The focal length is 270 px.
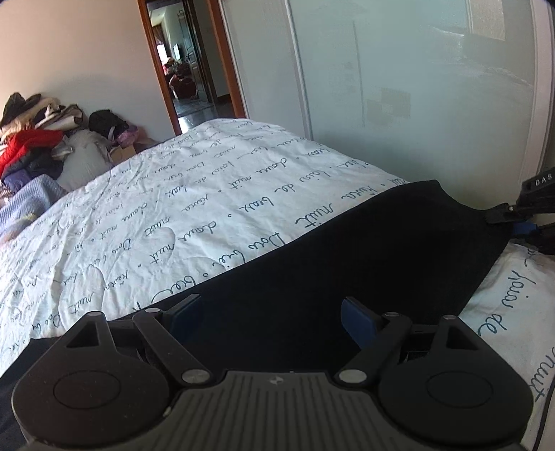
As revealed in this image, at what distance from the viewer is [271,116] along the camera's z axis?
1.225m

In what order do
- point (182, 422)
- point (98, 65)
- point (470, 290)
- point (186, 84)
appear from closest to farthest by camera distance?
point (182, 422)
point (470, 290)
point (98, 65)
point (186, 84)

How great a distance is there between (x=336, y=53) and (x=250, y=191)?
0.544 meters

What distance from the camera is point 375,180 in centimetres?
31.0

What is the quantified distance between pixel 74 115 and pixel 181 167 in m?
2.100

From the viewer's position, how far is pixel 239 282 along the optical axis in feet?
0.698

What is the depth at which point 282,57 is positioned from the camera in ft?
2.858

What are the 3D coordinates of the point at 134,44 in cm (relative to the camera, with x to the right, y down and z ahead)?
(-129.4, -166.7, 175.1)

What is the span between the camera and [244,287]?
208mm

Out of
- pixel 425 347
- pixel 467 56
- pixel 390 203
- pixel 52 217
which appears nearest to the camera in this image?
pixel 425 347

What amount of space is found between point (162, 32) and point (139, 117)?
103.20 inches

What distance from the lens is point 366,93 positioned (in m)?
0.597

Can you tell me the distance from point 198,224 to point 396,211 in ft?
0.732

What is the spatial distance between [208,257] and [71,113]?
2.367m

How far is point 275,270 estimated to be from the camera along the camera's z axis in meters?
0.215

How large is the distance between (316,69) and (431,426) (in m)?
0.869

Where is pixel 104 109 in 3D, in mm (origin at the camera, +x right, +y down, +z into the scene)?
(-1584, -1079, 1897)

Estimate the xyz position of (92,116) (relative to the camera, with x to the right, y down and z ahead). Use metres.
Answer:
(-1.664, -1.001, 1.836)

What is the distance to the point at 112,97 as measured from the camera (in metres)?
1.906

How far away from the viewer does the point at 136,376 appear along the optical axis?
53 millimetres

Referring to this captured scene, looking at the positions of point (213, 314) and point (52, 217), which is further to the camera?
point (52, 217)

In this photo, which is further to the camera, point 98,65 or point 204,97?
point 204,97
